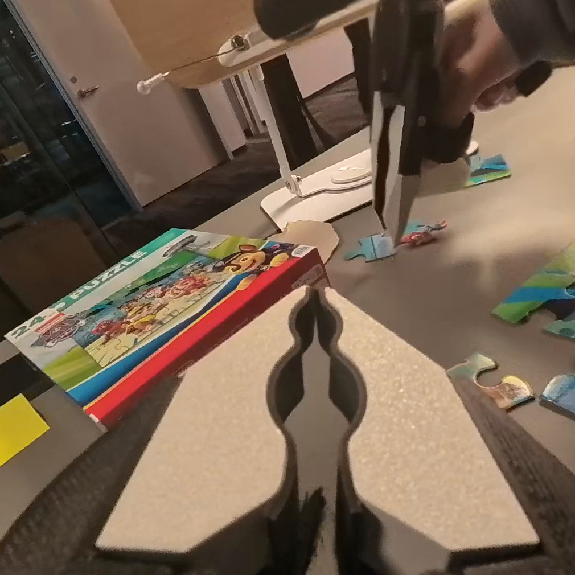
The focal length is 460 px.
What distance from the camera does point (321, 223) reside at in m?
0.46

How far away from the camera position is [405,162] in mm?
306

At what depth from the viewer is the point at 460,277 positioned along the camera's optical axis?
0.30m

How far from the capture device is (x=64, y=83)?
11.966 ft

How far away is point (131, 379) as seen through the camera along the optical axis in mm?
268

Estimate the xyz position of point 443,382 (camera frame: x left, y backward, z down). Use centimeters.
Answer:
(-3.3, -9.1, 2.0)

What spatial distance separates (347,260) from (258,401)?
0.30m

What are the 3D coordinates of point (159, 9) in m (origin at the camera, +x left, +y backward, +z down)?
(0.103, -0.420, -0.225)

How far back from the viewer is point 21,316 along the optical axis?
8.927 ft

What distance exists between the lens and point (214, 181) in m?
3.91

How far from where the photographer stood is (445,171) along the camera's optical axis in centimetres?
32.2

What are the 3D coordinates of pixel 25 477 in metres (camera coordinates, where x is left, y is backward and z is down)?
(0.163, -0.291, 0.123)

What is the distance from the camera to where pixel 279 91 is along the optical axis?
9.849 feet
